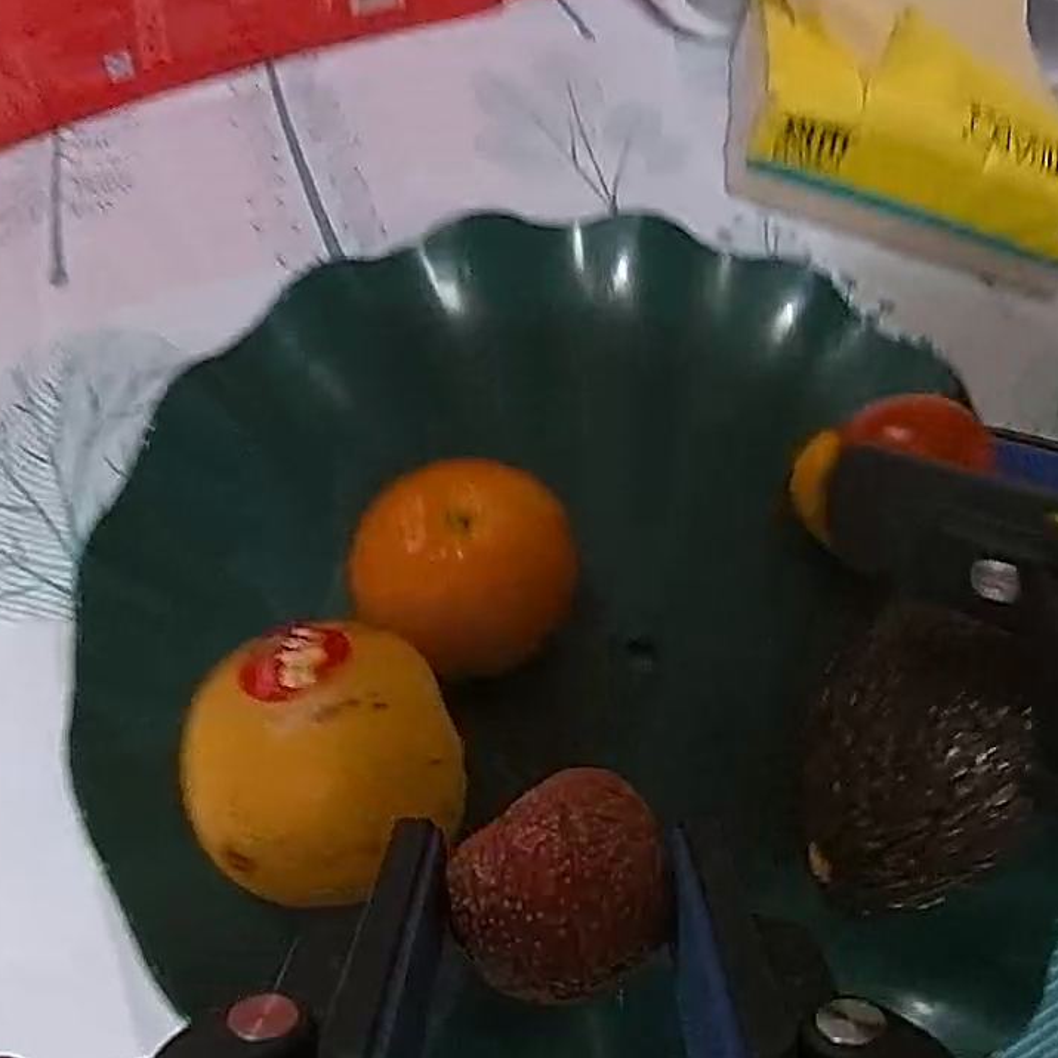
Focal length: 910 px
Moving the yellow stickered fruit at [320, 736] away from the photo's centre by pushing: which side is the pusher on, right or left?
Right.
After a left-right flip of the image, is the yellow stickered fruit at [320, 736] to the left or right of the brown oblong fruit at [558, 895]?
Right.
